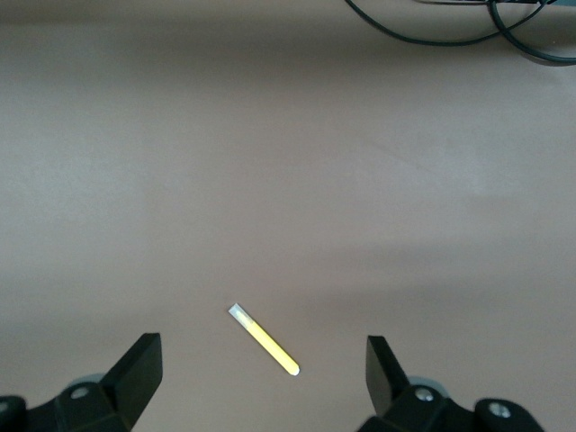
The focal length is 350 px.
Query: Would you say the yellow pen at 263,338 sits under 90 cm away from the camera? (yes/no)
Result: yes
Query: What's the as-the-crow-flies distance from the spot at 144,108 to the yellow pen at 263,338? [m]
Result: 0.351
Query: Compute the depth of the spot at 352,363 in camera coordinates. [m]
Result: 0.503
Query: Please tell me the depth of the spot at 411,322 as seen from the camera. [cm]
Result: 51.2
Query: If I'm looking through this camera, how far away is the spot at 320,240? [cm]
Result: 49.3
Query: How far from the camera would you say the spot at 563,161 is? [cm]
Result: 53.3
